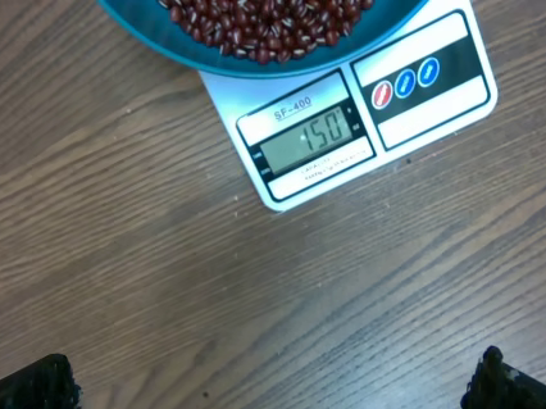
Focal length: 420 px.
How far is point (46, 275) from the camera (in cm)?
28.8
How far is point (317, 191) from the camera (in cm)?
25.8
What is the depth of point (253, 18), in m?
0.202
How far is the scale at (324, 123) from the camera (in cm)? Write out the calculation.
Actual size ≈ 15.5 cm
Edge pixels: (234, 145), (489, 64)
Size in pixels = √((489 - 234)² + (145 - 64)²) = 268 px
Depth = focal length · actual size / size in pixels = 420 · 15.5 / 268 = 24.3 cm
